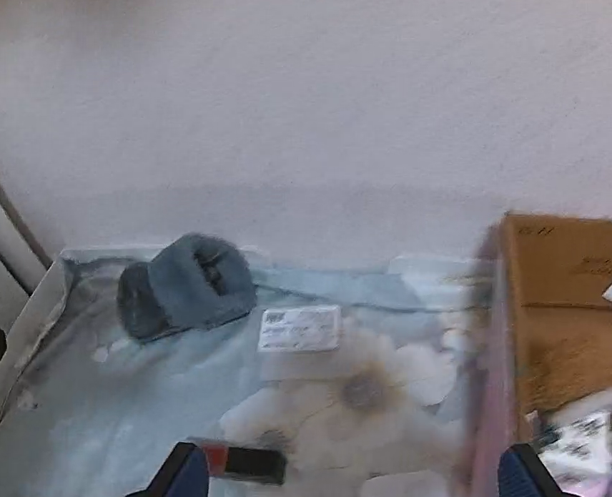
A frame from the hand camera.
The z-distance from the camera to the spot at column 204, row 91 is thirty centimetres.
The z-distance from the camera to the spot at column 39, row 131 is thirty-three centimetres.
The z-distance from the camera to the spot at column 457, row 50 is twenty-three centimetres.
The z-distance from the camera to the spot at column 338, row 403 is thirty-one centimetres.
